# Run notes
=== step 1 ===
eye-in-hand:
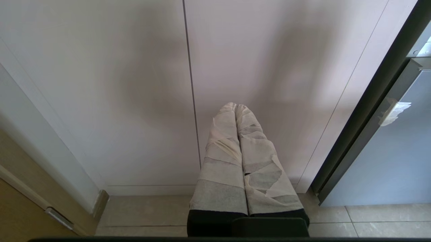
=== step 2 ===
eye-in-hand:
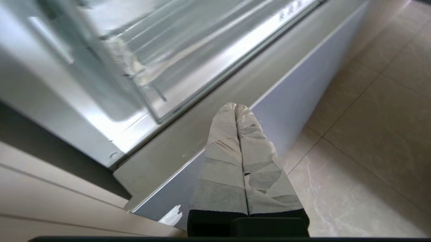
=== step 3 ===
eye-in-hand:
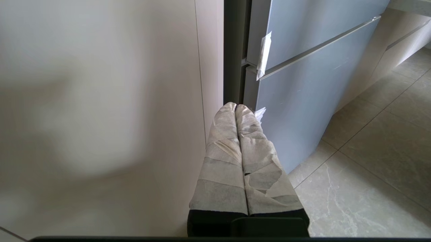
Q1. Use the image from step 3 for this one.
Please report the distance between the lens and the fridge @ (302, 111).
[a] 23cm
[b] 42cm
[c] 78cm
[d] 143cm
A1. [c]

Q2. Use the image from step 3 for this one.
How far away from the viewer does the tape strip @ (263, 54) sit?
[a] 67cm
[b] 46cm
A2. [b]

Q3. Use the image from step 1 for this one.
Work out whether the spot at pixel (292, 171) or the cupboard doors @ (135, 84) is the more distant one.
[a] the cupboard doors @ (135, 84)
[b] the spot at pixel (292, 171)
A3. [b]

